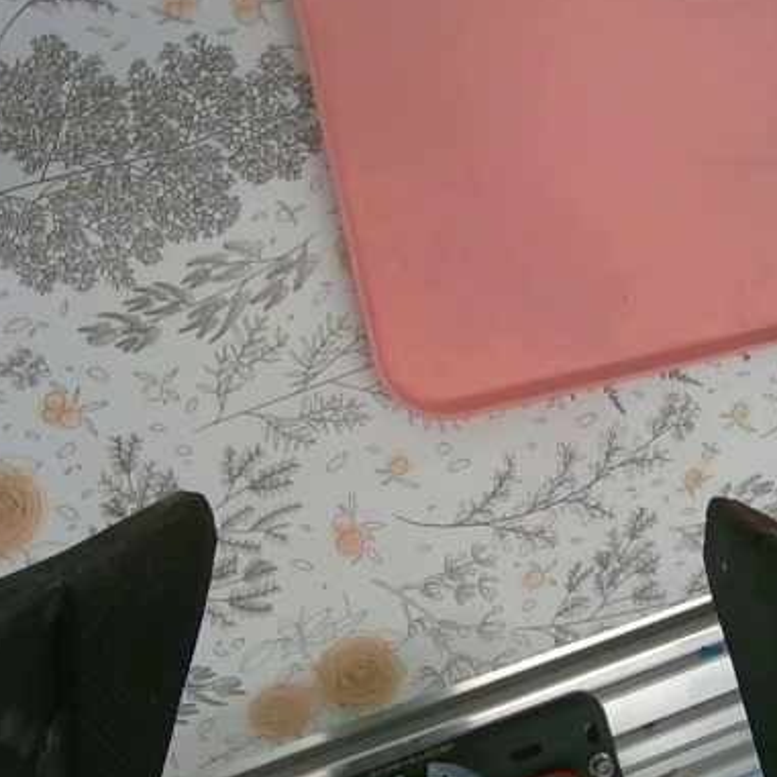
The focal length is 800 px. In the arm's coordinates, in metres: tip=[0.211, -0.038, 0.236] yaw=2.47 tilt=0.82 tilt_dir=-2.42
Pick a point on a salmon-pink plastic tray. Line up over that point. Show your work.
Salmon-pink plastic tray: pixel (635, 145)
Where the gripper would land: (371, 418)
Gap right in the picture ~ 0.127 m
Gap up in the picture ~ 0.129 m
Picture right, in the arm's axes = (cos(yaw), sin(yaw)) = (cos(2.47), sin(2.47)) = (-0.783, 0.622)
Picture up, in the arm's axes = (-sin(yaw), cos(yaw)) = (-0.622, -0.783)
Move = gap right * picture right + gap up * picture up = 0.127 * (-0.783, 0.622) + 0.129 * (-0.622, -0.783) = (-0.180, -0.022) m
New position = tip + move = (0.211, -0.038) + (-0.180, -0.022) = (0.031, -0.060) m
Length of the move = sqrt((-0.180)**2 + (-0.022)**2) = 0.181 m
Lined up before the move (within 0.02 m)? 0.181 >= 0.02, so no
